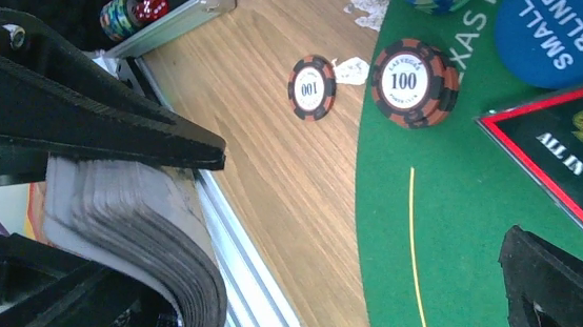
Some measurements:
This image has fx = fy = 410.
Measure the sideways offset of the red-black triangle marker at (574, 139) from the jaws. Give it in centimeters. 8.6 centimeters right
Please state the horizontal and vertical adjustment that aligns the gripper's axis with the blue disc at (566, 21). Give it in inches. 3.4 inches right, then 1.4 inches up
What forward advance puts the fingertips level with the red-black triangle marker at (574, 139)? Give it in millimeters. about 55 millimeters
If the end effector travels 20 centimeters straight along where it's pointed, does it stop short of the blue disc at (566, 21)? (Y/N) N
